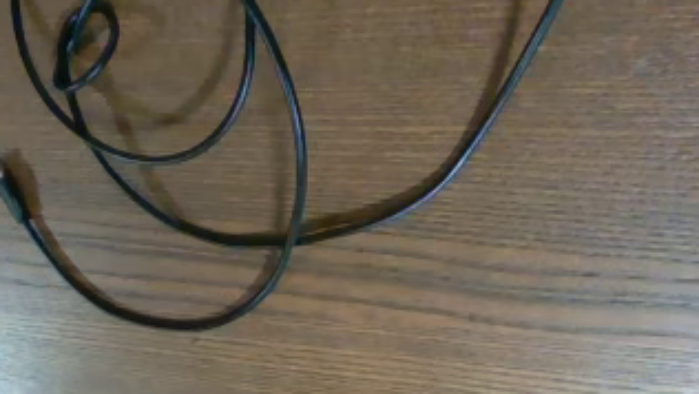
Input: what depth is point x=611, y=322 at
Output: 260 millimetres.
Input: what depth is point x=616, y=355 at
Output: 262 millimetres.
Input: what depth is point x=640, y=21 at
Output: 241 millimetres.
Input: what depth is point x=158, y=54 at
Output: 271 millimetres.
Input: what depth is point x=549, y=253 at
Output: 259 millimetres.
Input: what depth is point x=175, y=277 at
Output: 289 millimetres.
